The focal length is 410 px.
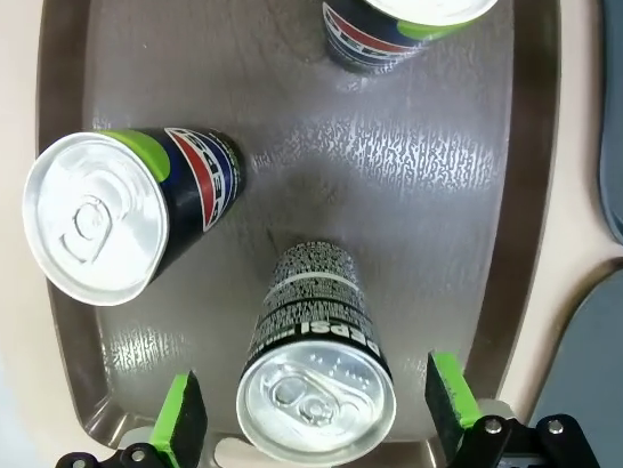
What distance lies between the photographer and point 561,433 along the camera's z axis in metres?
0.084

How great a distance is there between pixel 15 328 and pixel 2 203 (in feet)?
0.325

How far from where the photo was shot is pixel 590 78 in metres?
0.206

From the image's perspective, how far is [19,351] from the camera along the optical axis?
10.30 inches

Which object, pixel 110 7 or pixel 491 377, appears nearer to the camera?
pixel 110 7

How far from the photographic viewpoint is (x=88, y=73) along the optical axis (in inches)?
8.13

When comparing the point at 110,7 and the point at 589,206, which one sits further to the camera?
the point at 589,206

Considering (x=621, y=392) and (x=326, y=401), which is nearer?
(x=326, y=401)

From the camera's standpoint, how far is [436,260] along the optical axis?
234 millimetres

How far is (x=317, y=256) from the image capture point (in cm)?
20.1

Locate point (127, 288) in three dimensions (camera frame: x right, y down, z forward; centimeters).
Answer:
(-5.5, 1.6, 11.4)

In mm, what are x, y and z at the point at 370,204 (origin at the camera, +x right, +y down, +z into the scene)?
(32, -16, 226)

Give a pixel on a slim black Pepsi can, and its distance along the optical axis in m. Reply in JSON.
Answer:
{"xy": [317, 361], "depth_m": 0.117}

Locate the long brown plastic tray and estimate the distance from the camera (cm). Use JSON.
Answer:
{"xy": [418, 219], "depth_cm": 22.8}

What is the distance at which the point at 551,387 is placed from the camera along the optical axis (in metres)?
0.260

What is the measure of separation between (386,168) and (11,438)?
42.1 cm

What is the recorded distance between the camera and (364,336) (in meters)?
0.127

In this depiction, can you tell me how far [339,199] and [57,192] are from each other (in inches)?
5.85

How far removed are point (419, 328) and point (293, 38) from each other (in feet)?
0.601
